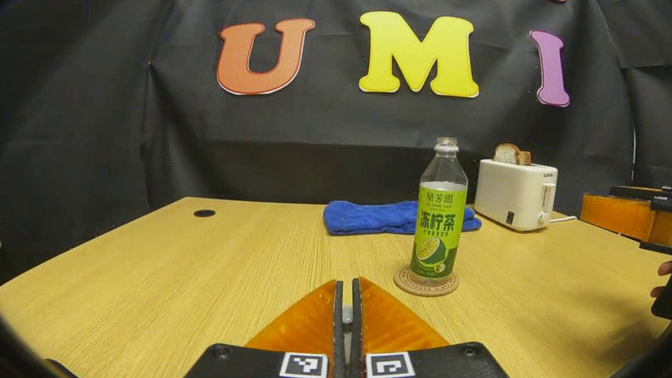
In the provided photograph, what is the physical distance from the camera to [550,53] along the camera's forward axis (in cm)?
51.8

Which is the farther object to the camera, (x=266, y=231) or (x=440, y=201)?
(x=266, y=231)

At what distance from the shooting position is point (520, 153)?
49.6 cm

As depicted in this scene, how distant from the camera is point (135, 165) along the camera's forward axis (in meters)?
0.68

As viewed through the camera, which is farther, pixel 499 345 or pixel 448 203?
pixel 448 203

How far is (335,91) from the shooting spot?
0.66 m

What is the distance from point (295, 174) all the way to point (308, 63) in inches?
14.03

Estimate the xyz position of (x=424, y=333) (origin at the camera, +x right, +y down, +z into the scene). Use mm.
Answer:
(35, 68, 89)

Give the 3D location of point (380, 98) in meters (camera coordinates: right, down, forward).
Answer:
(0.118, -0.272, 0.654)

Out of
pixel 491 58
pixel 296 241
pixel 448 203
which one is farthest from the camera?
pixel 491 58

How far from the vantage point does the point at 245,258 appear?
378 mm

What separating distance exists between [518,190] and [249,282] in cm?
52.8

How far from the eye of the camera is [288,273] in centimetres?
34.5

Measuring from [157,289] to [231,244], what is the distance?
0.18 meters

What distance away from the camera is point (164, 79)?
2.215 feet

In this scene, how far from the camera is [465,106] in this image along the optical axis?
62.6cm

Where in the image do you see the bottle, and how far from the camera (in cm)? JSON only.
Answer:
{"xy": [438, 223], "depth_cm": 28.1}

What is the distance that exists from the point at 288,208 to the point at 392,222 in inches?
10.90
